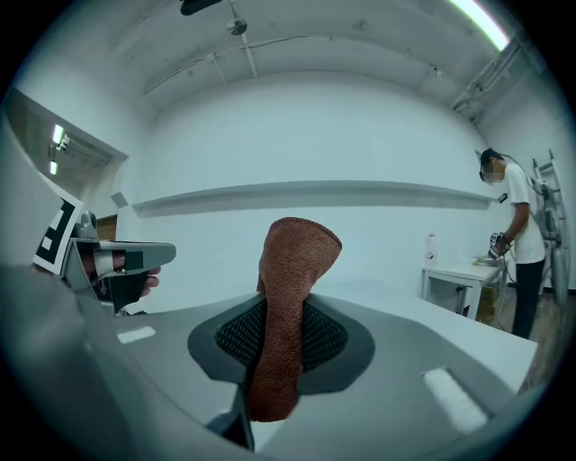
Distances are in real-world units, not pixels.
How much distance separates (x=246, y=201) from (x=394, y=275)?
4.490 feet

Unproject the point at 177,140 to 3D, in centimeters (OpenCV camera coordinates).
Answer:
(-120.4, -95.8, 109.4)

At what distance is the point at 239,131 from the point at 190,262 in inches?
49.74

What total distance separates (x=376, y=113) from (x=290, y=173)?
3.568 feet

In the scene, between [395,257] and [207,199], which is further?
[207,199]

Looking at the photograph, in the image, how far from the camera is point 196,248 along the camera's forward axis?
1076 mm

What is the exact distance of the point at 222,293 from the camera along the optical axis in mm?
1003

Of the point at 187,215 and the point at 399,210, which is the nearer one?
the point at 399,210

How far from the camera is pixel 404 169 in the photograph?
0.849m

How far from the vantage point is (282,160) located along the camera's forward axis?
3.087 ft

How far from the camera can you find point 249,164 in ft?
3.154

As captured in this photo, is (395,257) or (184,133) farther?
(184,133)

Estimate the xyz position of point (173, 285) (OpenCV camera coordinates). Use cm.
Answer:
(-114.7, 59.0, 106.4)

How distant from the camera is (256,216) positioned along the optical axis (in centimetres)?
105.9

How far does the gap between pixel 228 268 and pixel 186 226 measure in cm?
58.8

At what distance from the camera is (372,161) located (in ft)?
2.889

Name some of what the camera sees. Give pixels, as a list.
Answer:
- person (519, 241)
- cloth (298, 262)

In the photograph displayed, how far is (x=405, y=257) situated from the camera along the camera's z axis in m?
0.912
